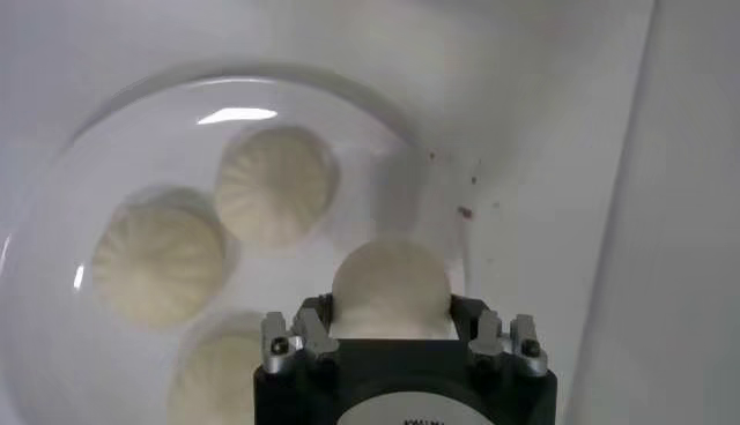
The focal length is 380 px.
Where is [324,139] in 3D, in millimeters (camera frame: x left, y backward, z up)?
(38, -291, 59)

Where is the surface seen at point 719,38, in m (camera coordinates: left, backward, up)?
(-0.294, -0.324, 0.152)

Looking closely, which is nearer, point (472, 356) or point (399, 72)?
point (472, 356)

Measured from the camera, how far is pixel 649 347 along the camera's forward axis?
1.031ft

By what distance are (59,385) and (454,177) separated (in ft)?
1.063

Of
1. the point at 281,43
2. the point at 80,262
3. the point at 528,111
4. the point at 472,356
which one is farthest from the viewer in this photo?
the point at 528,111

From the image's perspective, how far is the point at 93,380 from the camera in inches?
10.33

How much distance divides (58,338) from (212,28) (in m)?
0.241

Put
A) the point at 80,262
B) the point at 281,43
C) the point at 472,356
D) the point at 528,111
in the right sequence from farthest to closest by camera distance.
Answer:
the point at 528,111
the point at 281,43
the point at 80,262
the point at 472,356

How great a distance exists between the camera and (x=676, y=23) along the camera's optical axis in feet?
1.196

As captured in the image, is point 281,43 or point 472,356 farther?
point 281,43

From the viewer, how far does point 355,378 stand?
141 mm

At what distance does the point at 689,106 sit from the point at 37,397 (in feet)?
1.800

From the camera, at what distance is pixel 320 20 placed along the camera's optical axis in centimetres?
30.1

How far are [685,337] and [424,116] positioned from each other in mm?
265

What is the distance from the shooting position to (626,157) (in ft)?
1.204

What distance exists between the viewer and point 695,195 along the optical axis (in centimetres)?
30.9

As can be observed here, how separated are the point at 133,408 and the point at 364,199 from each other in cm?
22.5

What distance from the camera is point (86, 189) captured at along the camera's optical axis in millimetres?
249

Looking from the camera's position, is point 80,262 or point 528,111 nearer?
point 80,262

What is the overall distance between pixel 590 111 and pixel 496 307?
8.04 inches

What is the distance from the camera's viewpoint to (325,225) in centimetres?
30.0

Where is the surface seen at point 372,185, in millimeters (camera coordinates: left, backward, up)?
(1, -303, 25)
